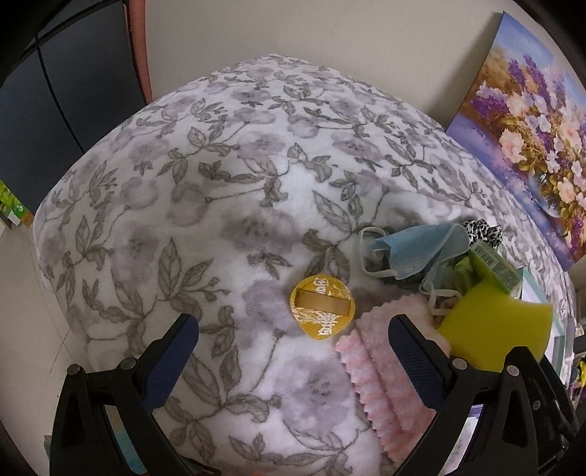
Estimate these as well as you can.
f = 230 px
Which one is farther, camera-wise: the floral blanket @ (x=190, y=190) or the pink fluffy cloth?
floral blanket
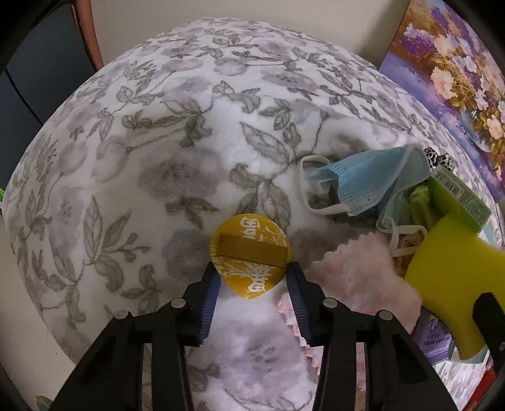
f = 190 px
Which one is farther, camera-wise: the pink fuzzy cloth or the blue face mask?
blue face mask
